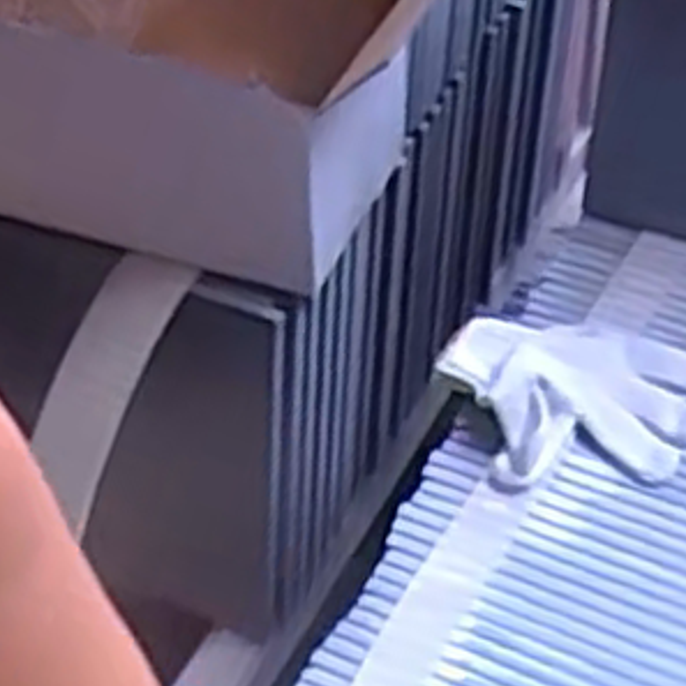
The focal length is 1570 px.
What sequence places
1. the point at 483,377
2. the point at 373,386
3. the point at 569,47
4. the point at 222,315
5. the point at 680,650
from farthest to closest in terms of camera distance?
the point at 569,47 > the point at 373,386 > the point at 222,315 > the point at 483,377 > the point at 680,650

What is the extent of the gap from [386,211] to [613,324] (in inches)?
9.28

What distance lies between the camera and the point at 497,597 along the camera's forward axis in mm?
887

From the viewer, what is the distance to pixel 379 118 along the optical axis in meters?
1.044

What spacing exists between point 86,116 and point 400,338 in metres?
0.428

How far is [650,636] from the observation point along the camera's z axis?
873mm

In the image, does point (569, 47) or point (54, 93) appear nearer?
point (54, 93)

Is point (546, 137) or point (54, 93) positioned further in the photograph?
point (546, 137)

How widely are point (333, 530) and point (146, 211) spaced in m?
0.334

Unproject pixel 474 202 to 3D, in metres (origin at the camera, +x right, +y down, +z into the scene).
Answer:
(0.119, -0.127, 1.410)

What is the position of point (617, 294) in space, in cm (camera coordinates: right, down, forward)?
(18.4, -3.2, 104.3)

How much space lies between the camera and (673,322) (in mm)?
1030

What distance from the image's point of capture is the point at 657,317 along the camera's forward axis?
103.3cm

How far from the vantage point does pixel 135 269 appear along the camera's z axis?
1.091 metres

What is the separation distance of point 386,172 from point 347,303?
10.0cm

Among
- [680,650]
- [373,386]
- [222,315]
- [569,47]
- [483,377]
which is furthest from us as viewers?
[569,47]

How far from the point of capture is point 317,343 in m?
1.108

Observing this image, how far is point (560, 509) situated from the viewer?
0.927 meters

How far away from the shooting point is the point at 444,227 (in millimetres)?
1357

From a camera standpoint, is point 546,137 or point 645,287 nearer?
point 645,287

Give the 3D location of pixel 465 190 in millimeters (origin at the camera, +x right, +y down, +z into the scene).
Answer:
(108, -134, 1376)

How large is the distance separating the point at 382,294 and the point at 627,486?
1.190 ft

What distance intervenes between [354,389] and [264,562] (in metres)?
0.174
